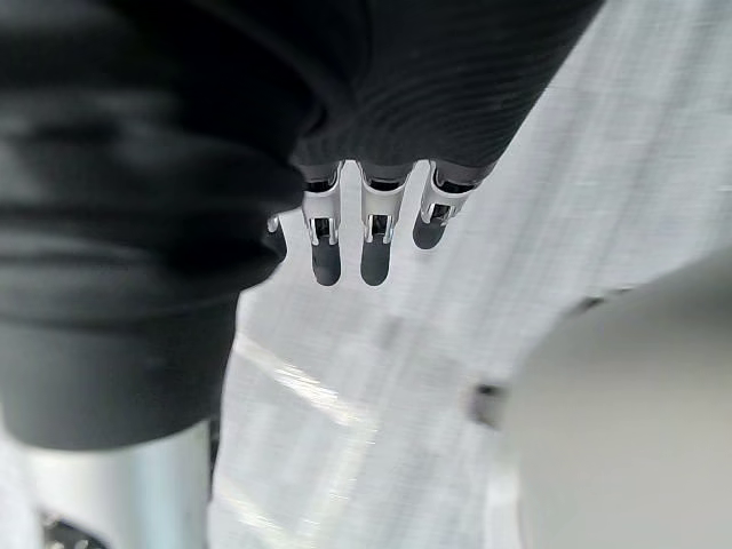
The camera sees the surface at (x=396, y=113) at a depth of 7.0 centimeters.
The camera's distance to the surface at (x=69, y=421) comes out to 4.4 centimeters.
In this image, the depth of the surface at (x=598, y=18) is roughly 52.6 centimeters.
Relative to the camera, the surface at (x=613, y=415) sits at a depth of 14.4 centimeters.
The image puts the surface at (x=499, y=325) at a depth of 52.6 centimeters.
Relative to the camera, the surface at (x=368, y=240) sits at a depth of 16.4 centimeters.
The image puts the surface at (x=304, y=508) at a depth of 63.0 centimeters.
